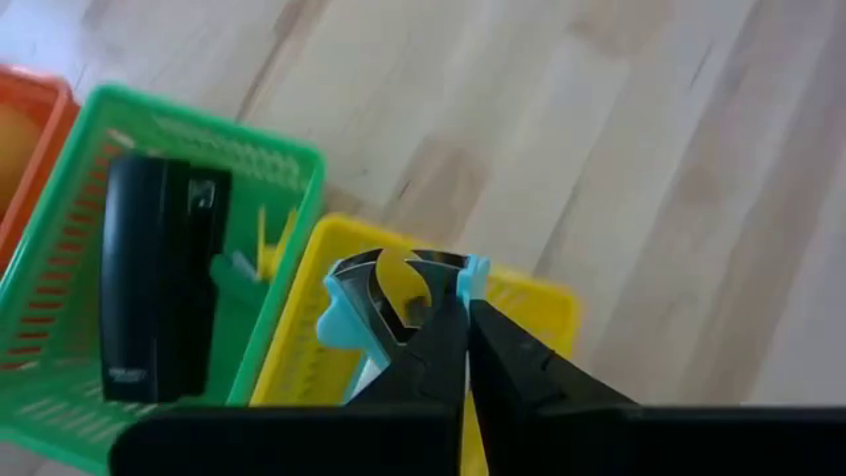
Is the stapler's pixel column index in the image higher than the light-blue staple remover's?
no
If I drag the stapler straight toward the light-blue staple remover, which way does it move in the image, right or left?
right
